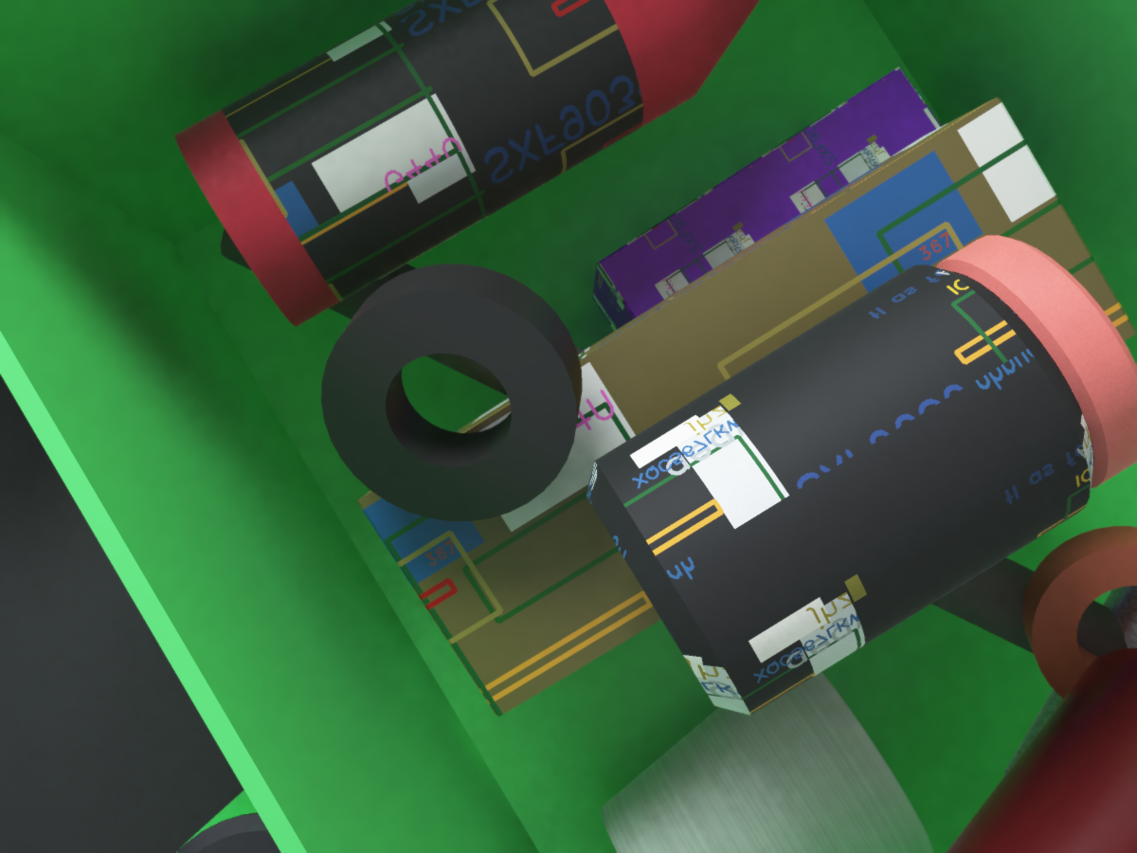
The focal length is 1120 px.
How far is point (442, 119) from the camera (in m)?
0.303
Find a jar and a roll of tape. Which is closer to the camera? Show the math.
Jar: at (871, 465), depth ≈ 23.5 cm
Roll of tape: at (424, 450), depth ≈ 29.2 cm
Depths: 23.5 < 29.2
Closer to the camera: jar
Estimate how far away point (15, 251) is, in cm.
26.7
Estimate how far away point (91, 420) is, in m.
0.250
